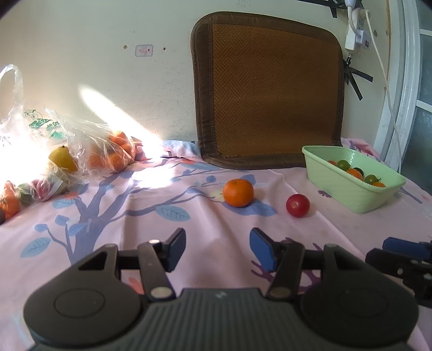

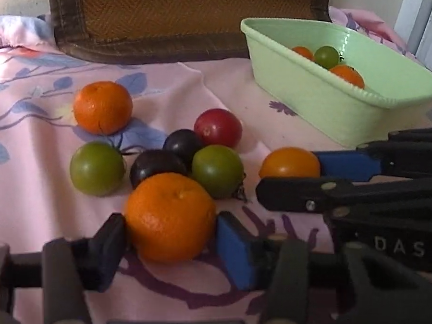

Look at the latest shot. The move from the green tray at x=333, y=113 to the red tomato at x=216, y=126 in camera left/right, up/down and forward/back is 4in left, 0in down and 1in back.
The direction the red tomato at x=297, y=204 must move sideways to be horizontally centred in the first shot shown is left.
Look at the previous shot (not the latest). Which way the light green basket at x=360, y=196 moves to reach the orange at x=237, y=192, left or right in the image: left.
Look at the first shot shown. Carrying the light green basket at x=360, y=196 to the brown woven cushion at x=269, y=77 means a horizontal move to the left in the frame.
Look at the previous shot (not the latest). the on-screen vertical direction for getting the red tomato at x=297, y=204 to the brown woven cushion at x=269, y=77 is up
